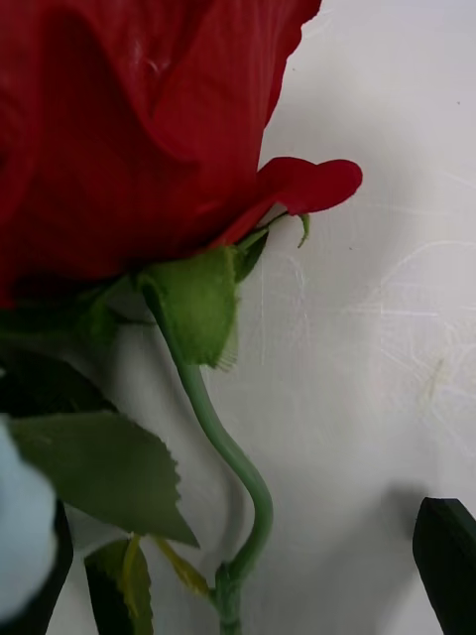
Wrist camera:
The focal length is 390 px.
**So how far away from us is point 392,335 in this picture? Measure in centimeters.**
10.7 cm

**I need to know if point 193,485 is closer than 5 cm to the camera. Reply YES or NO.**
NO

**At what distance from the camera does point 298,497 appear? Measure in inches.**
4.2 in

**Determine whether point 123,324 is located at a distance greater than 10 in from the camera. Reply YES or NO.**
NO

